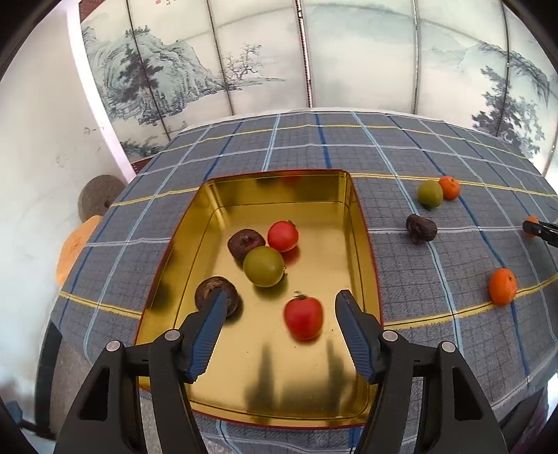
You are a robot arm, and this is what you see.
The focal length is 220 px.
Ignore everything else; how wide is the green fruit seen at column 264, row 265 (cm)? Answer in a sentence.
Edge to edge, the green fruit seen at column 264, row 265 spans 3.5 centimetres.
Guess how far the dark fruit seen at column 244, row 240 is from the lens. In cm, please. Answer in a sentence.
The depth of the dark fruit seen at column 244, row 240 is 20.9 centimetres.
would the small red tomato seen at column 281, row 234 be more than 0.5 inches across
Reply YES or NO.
YES
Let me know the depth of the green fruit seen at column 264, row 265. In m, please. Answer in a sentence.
Measured from the camera, the green fruit seen at column 264, row 265 is 0.179 metres away.
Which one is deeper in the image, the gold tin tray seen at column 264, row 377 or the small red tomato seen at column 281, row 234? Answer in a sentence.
Of the small red tomato seen at column 281, row 234 and the gold tin tray seen at column 264, row 377, the one sitting further away is the small red tomato.
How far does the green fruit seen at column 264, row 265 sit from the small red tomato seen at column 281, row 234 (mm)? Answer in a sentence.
The straight-line distance between the small red tomato seen at column 281, row 234 and the green fruit seen at column 264, row 265 is 40 millimetres.
